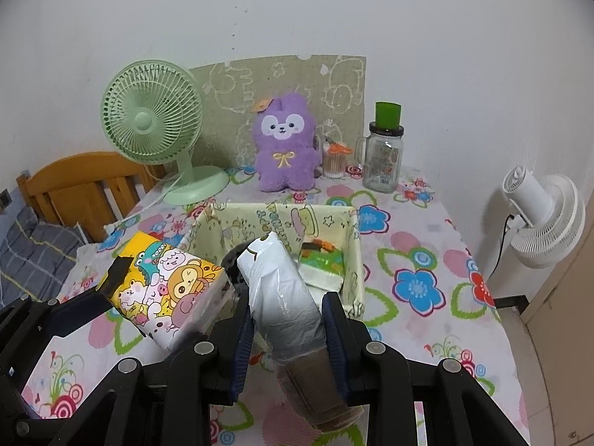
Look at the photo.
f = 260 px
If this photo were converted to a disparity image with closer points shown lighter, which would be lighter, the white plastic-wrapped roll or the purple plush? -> The white plastic-wrapped roll.
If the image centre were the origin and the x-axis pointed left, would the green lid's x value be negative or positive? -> Negative.
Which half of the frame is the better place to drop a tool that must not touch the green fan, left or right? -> Right.
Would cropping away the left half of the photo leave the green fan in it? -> No.
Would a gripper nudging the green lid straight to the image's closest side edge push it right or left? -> Right.
